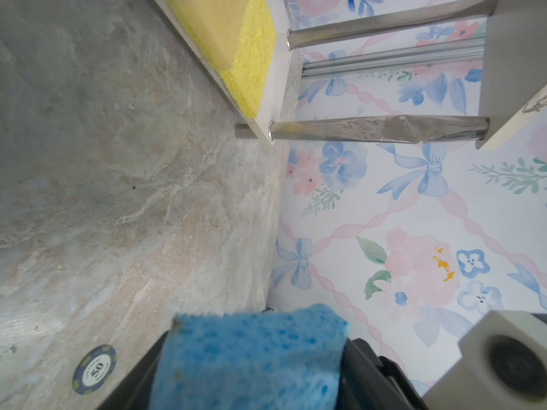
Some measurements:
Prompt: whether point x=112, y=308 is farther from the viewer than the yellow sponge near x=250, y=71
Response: nope

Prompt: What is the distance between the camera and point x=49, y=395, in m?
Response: 0.173 m

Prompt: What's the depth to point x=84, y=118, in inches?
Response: 7.1 in

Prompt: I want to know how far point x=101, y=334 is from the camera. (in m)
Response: 0.210 m

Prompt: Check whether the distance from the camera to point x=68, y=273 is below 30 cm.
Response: yep

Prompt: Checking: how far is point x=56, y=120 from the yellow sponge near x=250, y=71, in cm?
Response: 19.3 cm

